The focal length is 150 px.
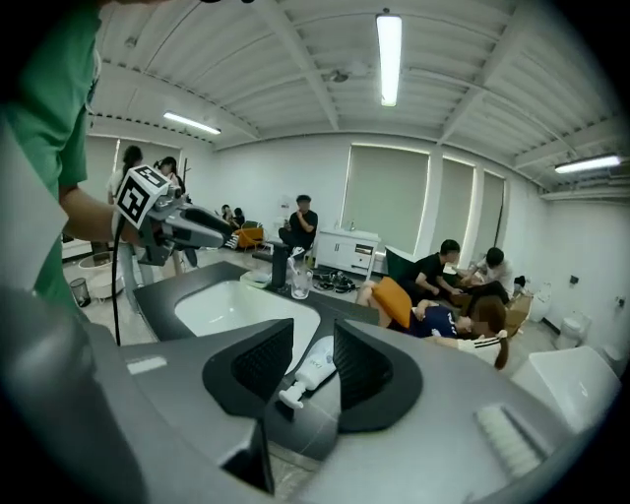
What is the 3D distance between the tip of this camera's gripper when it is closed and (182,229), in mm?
218

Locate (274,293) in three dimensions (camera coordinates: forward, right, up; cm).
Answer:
(52.2, -13.7, -17.6)

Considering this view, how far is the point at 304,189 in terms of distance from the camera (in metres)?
2.968

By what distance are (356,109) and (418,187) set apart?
1.718 m

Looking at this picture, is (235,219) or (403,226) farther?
(235,219)

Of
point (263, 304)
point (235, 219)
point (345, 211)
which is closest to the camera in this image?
point (263, 304)

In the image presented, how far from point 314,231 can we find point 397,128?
2.307 metres

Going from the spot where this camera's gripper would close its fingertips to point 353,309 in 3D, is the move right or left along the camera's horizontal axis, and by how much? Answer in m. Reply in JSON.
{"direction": "right", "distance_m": 0.153}

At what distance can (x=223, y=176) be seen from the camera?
3631 mm

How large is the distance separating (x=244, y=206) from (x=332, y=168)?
7.627 feet

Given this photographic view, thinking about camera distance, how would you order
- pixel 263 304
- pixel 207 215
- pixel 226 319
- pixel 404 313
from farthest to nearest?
pixel 404 313 > pixel 263 304 > pixel 226 319 > pixel 207 215

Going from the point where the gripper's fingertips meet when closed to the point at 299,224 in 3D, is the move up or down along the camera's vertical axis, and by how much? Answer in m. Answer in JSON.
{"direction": "up", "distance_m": 0.389}

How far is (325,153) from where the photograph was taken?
268.2cm

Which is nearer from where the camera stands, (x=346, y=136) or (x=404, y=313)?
(x=404, y=313)

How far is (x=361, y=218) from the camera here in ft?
9.102

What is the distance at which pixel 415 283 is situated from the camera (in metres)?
1.427

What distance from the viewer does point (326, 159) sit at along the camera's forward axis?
2706 mm

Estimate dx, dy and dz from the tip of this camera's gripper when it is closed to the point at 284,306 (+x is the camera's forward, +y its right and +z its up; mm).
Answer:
(376, -84, -155)

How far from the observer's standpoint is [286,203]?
306.2cm

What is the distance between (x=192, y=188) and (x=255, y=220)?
213.4 centimetres

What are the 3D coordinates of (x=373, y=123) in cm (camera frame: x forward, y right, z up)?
(206.2, 107.8, 212.9)

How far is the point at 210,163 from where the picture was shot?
11.702ft

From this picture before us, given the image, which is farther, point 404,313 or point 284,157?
point 284,157

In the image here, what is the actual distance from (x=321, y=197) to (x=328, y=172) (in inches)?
19.88

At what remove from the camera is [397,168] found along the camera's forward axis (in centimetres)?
235.4

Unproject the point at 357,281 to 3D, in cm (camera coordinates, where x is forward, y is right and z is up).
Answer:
(237.4, 76.2, -58.8)

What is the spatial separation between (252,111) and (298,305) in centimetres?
328.5
